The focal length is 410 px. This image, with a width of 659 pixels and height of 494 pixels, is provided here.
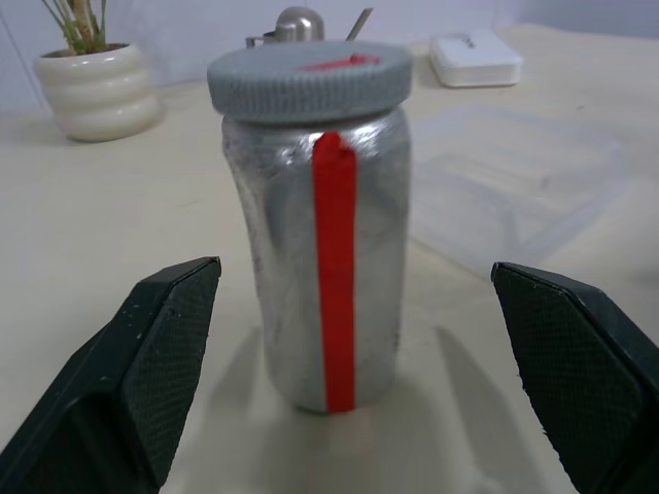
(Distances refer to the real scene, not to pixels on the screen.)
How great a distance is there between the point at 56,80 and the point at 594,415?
447 mm

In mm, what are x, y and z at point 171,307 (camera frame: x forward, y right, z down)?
(73, -28, 11)

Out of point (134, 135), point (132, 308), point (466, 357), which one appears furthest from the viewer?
point (134, 135)

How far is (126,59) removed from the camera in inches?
14.77

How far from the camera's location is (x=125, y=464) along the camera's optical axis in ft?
0.21

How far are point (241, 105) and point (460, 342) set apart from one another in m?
0.11

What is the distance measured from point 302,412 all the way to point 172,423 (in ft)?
0.21

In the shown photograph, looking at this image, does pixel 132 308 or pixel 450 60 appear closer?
pixel 132 308

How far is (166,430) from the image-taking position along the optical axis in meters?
0.07

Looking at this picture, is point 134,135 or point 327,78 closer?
point 327,78

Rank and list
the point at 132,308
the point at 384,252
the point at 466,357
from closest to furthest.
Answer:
the point at 132,308, the point at 384,252, the point at 466,357

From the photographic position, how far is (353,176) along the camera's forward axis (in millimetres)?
84

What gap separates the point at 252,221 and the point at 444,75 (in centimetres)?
43.6

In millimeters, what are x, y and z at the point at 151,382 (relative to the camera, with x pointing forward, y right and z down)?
(65, -28, 22)

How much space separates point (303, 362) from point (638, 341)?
0.259 feet

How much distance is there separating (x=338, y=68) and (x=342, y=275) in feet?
0.15

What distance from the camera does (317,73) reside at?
0.249 feet

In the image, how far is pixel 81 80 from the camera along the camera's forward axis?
360mm

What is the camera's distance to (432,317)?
158 mm

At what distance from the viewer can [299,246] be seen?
3.69 inches

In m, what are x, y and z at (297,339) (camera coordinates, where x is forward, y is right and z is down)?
(0.111, -0.009, 0.025)

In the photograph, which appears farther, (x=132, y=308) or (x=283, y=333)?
(x=283, y=333)

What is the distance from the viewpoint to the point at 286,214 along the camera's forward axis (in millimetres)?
90
